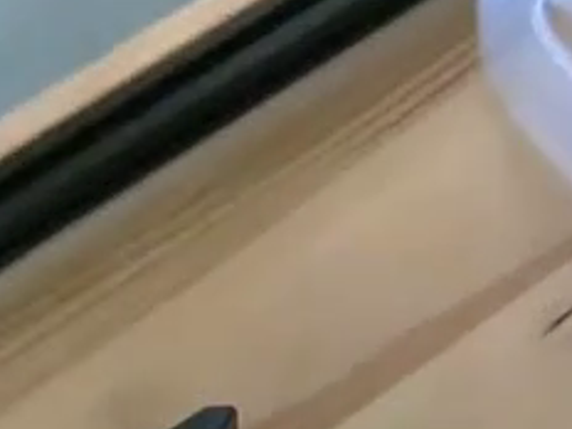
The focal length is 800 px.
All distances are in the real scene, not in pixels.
Next, the distance between pixel column 442, row 319 and pixel column 417, row 75. Tell me briefly. They're about 80 mm apart.
How far is pixel column 35, row 18 from where the picture was taken? Tell me briefly. Maybe 1312 mm.
depth from camera for pixel column 94, row 299
Tell me briefly. 238 mm from the camera.
